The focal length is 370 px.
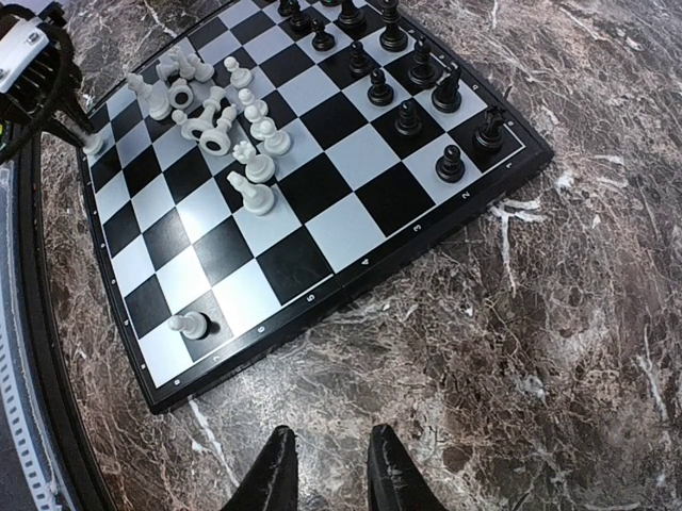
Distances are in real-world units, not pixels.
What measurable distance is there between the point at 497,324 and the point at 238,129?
194 mm

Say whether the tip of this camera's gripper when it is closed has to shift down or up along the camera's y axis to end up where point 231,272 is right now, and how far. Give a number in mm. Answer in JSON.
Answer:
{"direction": "up", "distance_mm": 43}

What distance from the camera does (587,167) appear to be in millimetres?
182

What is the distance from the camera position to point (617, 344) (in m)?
0.157

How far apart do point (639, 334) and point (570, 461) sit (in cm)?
8.2

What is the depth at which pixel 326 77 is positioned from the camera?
21.7 centimetres

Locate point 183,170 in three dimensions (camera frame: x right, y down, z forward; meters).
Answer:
(-0.098, -0.057, 0.225)

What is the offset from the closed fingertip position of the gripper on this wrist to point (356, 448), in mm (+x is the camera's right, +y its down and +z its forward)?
(13, 51, 84)

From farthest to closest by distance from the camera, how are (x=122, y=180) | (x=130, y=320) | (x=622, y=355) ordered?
(x=122, y=180) → (x=130, y=320) → (x=622, y=355)

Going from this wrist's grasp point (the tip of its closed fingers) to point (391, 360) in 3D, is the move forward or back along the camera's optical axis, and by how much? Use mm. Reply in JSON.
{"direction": "forward", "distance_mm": 92}

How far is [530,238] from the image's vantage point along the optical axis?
0.183m

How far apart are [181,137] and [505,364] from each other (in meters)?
0.249

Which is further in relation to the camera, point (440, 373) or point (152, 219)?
point (152, 219)

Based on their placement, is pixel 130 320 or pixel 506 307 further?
pixel 130 320

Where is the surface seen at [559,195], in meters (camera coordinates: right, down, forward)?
(0.134, -0.036, 0.183)

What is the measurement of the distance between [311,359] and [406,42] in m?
0.204

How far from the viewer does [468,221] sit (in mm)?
185

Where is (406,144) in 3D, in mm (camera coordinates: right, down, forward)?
(42, -62, 194)

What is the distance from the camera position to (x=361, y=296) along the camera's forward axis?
0.197 m

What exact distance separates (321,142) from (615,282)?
191mm

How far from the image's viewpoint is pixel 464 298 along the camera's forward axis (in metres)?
0.184

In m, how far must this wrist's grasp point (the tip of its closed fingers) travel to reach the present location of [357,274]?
0.101

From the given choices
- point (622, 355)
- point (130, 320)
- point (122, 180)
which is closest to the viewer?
point (622, 355)

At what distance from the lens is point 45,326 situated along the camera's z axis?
0.249 metres

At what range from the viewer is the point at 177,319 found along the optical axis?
0.578ft

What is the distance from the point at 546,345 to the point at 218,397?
0.618 ft

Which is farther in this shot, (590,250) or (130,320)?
(130,320)
